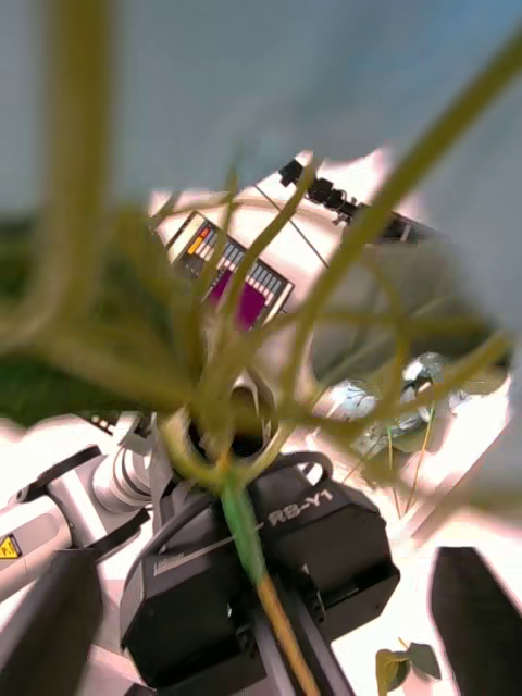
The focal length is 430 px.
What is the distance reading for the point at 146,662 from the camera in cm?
17.4

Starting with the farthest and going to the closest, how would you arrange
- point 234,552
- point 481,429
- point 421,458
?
point 421,458 > point 481,429 > point 234,552

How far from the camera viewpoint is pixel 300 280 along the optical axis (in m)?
2.211

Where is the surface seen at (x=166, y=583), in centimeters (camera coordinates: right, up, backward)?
(-3.6, -9.5, -17.1)

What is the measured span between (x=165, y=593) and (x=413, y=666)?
0.509m

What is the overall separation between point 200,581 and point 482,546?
49.8 cm

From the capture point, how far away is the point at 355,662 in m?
0.598

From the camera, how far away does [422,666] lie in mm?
505

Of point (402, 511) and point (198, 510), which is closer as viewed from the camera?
point (198, 510)

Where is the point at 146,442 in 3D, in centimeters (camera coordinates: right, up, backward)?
(-7.5, -6.4, -29.3)

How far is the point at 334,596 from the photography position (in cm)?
19.2

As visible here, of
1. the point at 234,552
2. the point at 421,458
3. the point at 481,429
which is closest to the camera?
the point at 234,552

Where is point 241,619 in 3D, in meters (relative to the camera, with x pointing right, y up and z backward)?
(-0.006, -0.114, -0.178)

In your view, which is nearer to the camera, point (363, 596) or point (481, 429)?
point (363, 596)

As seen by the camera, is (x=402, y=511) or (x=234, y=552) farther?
(x=402, y=511)

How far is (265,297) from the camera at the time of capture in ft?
7.177

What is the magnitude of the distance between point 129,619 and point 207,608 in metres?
0.031

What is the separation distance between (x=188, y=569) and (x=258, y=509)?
3.8 centimetres

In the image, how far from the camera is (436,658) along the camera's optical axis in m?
0.501

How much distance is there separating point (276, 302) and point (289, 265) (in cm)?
20.2

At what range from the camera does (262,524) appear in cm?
18.4

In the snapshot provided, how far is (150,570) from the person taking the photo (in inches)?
7.00

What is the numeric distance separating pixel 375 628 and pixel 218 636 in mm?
530
